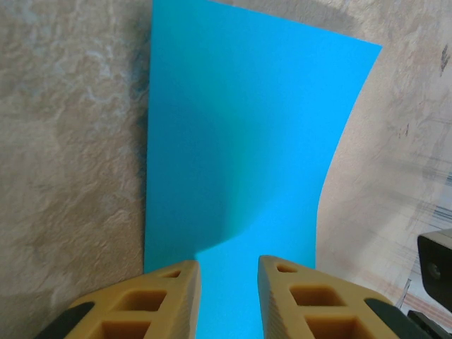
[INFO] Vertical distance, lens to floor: 0.059 m
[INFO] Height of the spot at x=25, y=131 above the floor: 0.000 m
